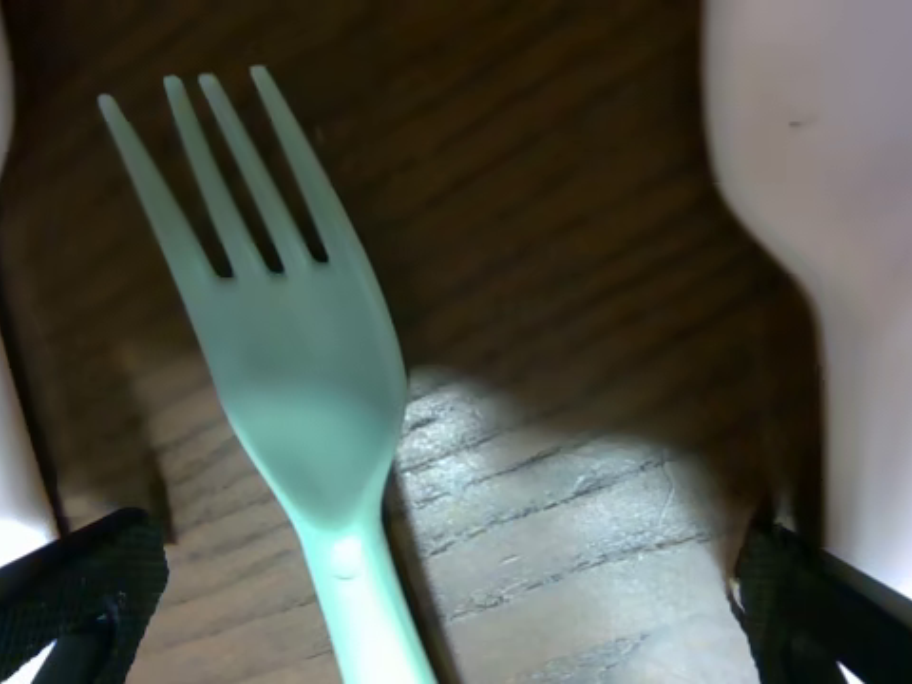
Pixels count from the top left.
1. If you rotated this photo by 180 degrees, would the green fork near 293,325 be the lower of the two, compared with the white plastic utensil near 829,69?
no
2. To push the white plastic utensil near 829,69 toward the green fork near 293,325, which side of the white plastic utensil near 829,69 does my hand go on, right or left, from the camera's view?
right
3. If the green fork near 293,325 were moved to the other side of the white plastic utensil near 829,69, which way would it travel in the picture, right or left?
right
